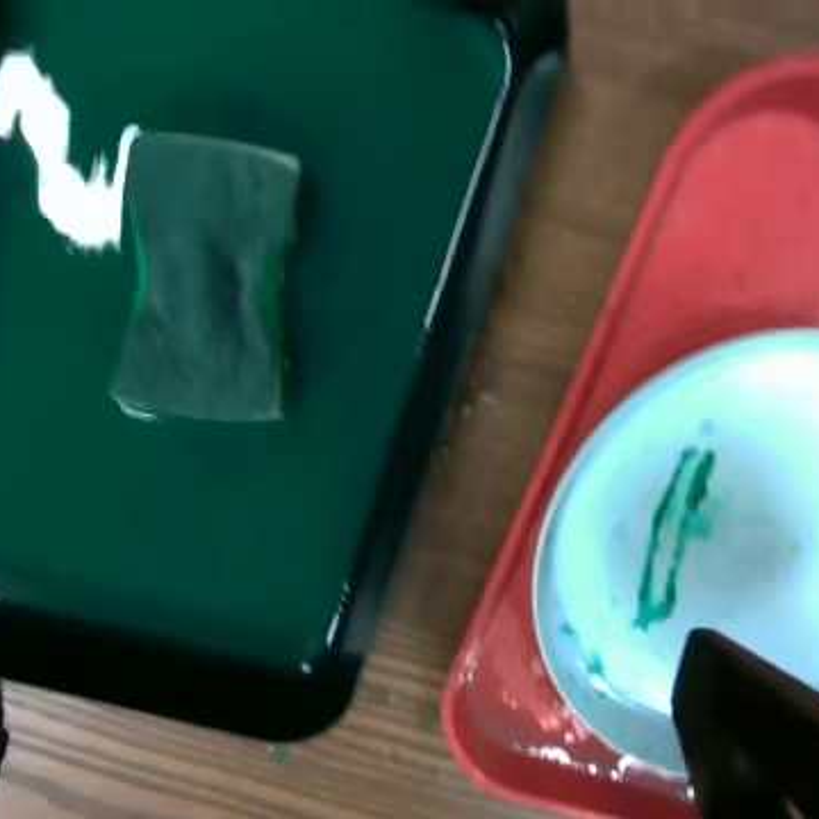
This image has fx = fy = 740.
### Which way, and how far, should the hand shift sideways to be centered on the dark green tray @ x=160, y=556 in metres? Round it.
0.07 m left.

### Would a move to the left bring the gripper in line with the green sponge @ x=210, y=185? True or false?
True.

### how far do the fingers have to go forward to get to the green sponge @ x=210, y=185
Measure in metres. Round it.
0.17 m.

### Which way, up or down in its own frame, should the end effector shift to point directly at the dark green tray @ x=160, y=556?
Down.

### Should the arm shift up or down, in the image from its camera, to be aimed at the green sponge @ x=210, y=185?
Up.

